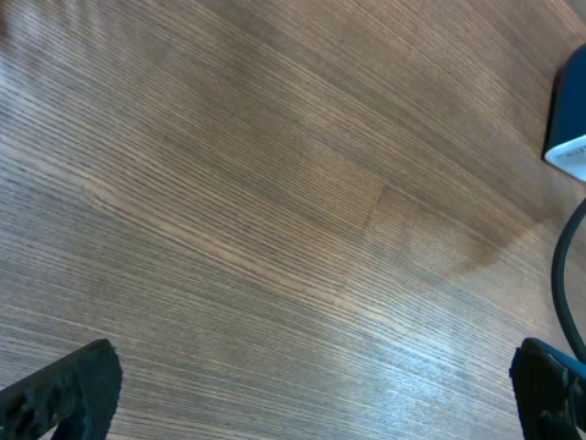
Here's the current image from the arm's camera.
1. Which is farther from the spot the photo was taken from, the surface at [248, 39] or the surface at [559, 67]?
The surface at [559, 67].
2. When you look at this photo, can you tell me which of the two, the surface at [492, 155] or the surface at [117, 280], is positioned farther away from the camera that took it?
The surface at [492, 155].
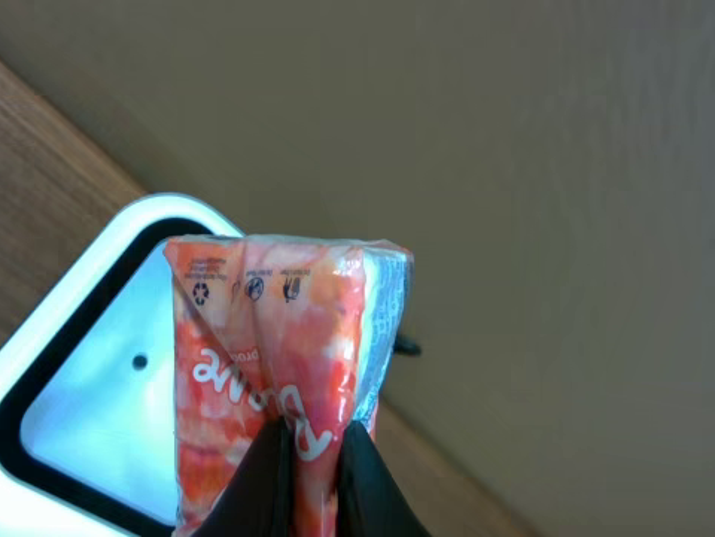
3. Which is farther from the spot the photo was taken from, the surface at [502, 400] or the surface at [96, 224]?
The surface at [502, 400].
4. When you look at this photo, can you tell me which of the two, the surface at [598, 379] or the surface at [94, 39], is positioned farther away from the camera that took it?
The surface at [598, 379].
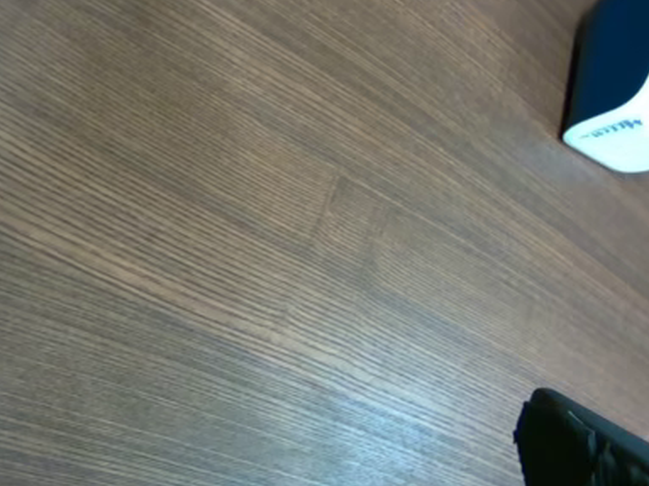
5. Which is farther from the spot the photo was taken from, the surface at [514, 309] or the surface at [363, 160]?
The surface at [514, 309].
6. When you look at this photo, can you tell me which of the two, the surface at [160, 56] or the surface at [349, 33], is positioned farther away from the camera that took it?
The surface at [349, 33].
